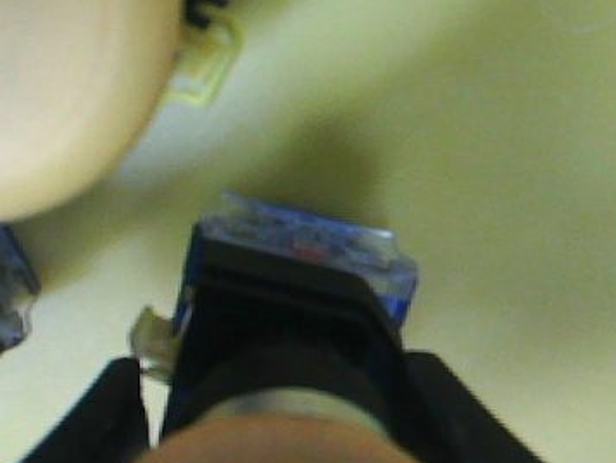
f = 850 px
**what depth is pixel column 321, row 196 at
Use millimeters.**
153 millimeters

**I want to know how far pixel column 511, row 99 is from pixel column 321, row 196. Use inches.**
1.5 inches

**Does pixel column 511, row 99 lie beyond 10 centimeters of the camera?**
yes

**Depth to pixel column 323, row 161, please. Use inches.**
5.9 inches

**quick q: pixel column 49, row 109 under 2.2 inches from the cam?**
no

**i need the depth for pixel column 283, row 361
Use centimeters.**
9.5 centimeters

